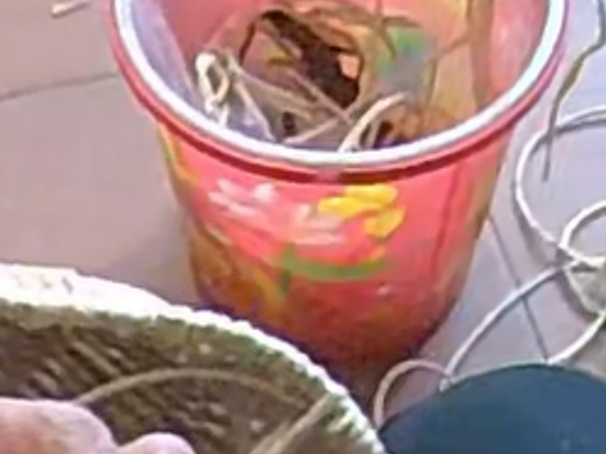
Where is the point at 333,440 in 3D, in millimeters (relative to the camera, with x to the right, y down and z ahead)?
(8, 56, 382)

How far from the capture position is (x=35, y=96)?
1104 millimetres

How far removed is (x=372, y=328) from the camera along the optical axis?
2.974 feet

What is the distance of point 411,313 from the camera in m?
0.904

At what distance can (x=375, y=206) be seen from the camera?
2.513 ft

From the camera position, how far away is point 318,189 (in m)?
0.729

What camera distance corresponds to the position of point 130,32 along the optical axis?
76.6 cm

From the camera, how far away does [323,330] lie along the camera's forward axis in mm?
910

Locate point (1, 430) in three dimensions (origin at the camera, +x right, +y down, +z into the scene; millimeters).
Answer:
(-69, 47, 331)

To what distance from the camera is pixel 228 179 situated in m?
0.787

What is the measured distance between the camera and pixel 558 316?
3.122 feet

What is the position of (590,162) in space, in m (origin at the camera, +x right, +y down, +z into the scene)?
(0.197, -0.044, 1.007)
